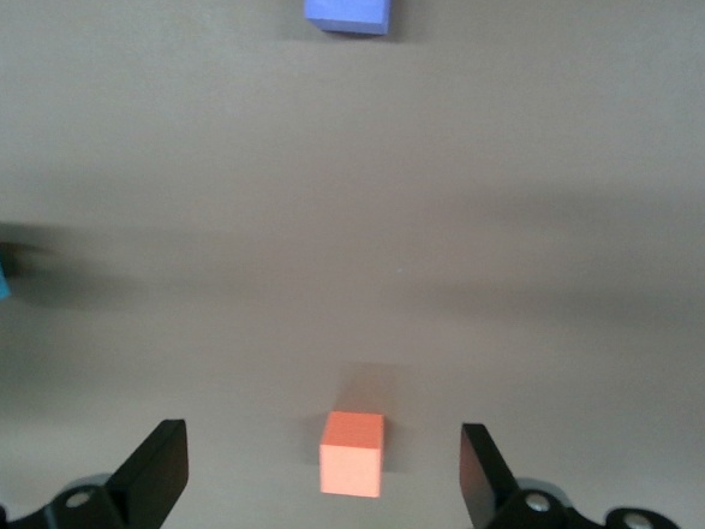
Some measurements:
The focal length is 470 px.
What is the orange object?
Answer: It is a small block.
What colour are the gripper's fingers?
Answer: Black
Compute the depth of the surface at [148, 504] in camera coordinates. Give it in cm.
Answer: 12.3 cm.
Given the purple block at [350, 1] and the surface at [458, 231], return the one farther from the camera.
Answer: The surface at [458, 231].
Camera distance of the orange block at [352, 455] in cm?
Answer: 48.0 cm.
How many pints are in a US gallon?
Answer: There are 8 pints in a US gallon.
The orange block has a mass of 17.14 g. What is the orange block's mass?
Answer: 17.14 g
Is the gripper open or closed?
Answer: Open
